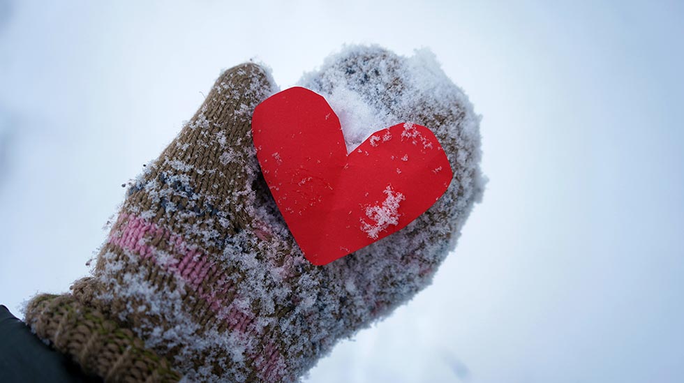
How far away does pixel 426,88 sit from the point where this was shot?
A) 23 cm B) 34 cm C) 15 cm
B
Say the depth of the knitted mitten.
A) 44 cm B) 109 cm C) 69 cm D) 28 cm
D
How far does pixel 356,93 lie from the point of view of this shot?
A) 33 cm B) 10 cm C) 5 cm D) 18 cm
A
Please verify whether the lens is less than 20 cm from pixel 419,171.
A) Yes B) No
B
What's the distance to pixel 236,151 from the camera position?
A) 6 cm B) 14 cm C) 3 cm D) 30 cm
D
